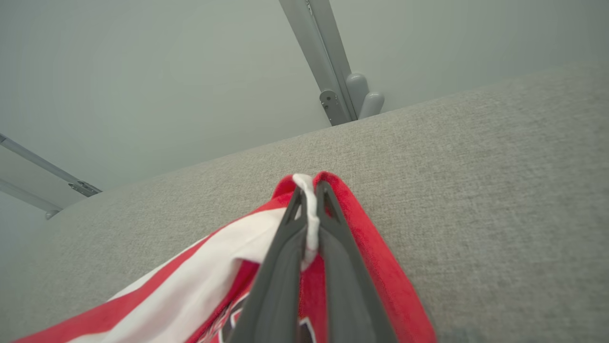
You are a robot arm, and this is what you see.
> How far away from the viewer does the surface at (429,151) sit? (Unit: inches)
6.2 in.
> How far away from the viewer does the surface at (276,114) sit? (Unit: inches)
20.6 in.
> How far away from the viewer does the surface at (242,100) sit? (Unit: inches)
19.8 in.
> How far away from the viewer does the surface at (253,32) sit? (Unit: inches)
15.6 in.
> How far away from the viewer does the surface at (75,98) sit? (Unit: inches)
21.4 in.
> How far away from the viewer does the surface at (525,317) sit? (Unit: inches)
3.4 in.
